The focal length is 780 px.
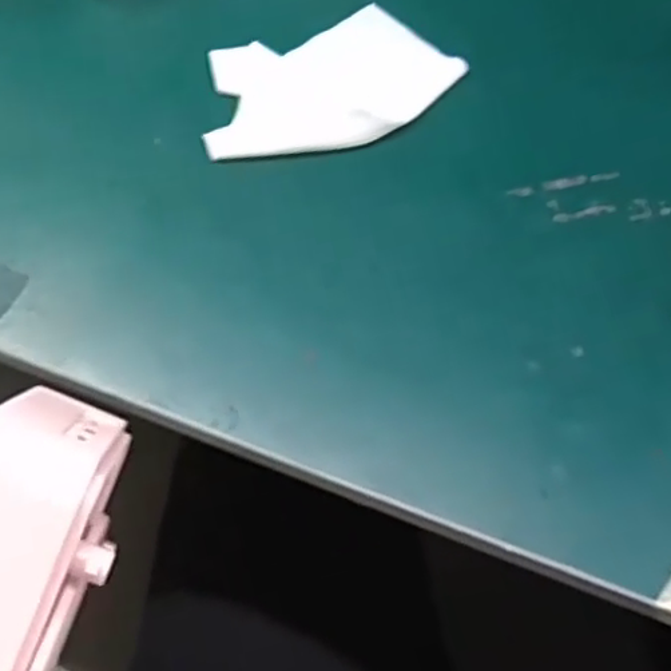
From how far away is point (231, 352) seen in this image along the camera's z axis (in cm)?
39.7

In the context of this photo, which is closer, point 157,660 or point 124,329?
point 124,329

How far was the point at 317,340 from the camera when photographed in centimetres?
39.8

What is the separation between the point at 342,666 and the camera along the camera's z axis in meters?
0.527

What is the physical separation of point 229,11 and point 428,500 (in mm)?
342

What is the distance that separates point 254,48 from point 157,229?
14.1 cm

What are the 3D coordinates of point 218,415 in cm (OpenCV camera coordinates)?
(-5.8, 3.5, 38.2)

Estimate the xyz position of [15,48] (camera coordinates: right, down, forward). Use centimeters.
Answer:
(-21.5, -19.1, 47.9)

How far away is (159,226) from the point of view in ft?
1.398

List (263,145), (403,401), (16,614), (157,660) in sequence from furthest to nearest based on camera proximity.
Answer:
(157,660) > (263,145) > (403,401) > (16,614)

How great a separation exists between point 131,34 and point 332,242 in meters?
0.214

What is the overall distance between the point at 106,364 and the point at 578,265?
247 mm

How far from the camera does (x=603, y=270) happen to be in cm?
42.1

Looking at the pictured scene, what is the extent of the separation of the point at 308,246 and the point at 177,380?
0.098m

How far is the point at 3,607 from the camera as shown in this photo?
0.826 ft

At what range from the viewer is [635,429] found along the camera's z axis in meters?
0.390

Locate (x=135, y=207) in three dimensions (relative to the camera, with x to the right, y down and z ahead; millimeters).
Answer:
(-115, -73, 430)

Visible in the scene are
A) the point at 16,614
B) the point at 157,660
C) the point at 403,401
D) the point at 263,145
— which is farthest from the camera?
the point at 157,660

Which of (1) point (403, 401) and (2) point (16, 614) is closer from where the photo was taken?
(2) point (16, 614)

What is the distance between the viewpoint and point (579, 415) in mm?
394

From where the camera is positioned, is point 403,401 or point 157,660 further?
point 157,660

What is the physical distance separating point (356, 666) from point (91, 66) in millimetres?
409

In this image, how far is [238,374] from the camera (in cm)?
39.2
